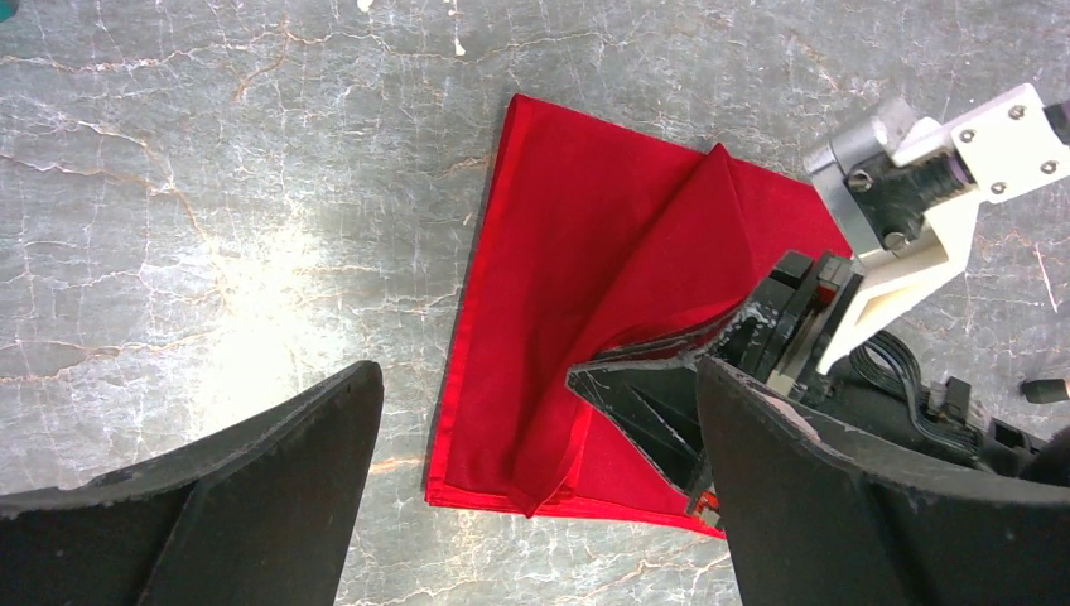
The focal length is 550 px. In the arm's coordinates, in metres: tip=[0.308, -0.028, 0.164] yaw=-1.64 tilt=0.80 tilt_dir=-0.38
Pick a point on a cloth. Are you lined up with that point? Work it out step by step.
Cloth: at (640, 227)
Spot straight below the gripper: (454, 304)
Gap right in the picture ≈ 0.108 m
Gap up in the picture ≈ 0.041 m
Picture right, in the arm's axes = (cos(yaw), sin(yaw)) = (cos(-1.64), sin(-1.64)) = (-0.069, -0.998)
Picture up, in the arm's axes = (-sin(yaw), cos(yaw)) = (0.998, -0.069)
Move = gap right * picture right + gap up * picture up = 0.108 * (-0.069, -0.998) + 0.041 * (0.998, -0.069) = (0.033, -0.111) m
Goal = tip + move = (0.308, -0.028) + (0.033, -0.111) = (0.341, -0.139) m
Length of the move = sqrt(0.033^2 + (-0.111)^2) = 0.116 m
Lined up (within 0.02 m)? 0.116 >= 0.02, so no
